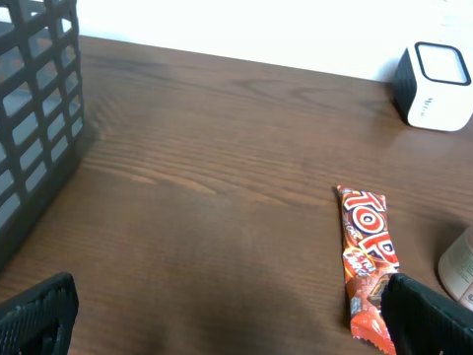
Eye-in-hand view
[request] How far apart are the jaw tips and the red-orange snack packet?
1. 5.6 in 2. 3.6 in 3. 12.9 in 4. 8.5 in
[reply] 4. 8.5 in
